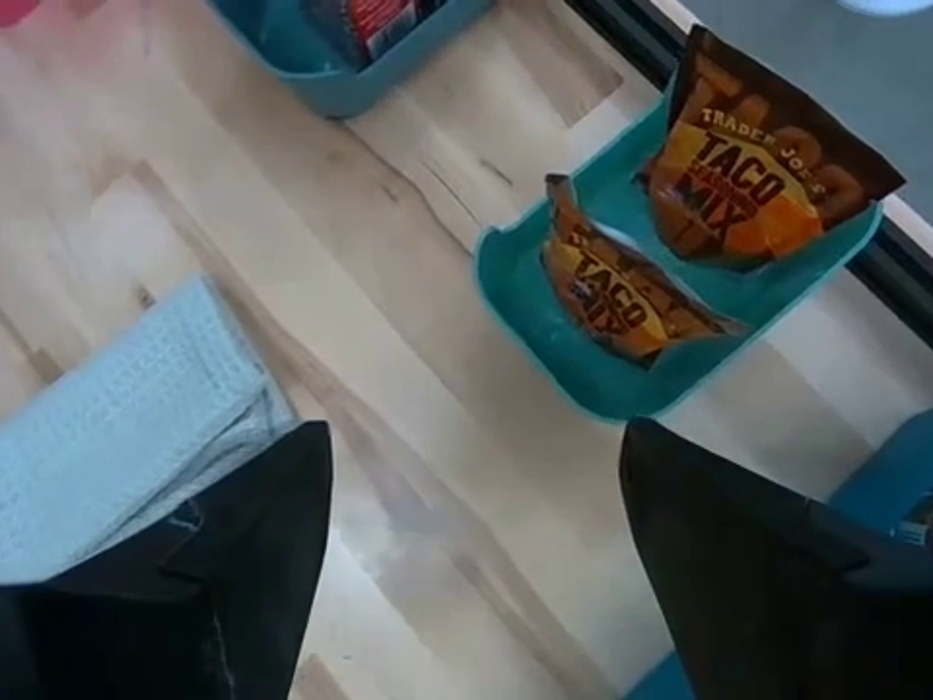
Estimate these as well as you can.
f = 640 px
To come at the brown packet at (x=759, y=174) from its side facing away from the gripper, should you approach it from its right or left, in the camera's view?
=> right
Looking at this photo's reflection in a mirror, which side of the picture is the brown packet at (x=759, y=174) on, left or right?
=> left
